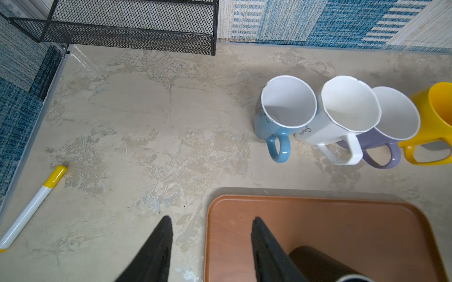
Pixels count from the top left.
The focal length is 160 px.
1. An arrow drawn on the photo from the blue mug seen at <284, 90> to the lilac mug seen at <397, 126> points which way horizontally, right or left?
right
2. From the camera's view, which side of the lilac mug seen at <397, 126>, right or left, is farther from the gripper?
right
